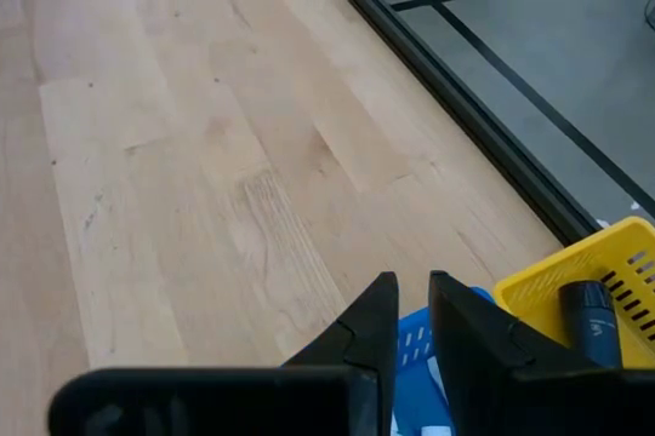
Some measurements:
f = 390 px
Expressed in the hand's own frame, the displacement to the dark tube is 109 mm to the right, 73 mm down and 90 mm forward.
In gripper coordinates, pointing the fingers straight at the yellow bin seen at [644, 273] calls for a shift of 148 mm to the right and 53 mm down.
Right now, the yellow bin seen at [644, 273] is 190 mm from the gripper tips.
